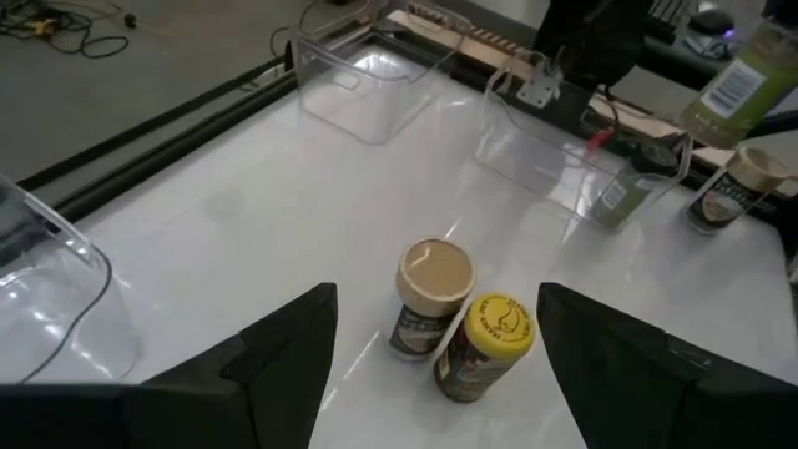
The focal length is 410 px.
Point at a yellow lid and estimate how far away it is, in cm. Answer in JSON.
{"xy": [495, 327], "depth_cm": 27.8}
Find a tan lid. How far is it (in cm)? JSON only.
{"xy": [435, 277], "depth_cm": 29.5}
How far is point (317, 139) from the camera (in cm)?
54.1
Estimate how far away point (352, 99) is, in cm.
51.6
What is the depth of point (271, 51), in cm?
234.9
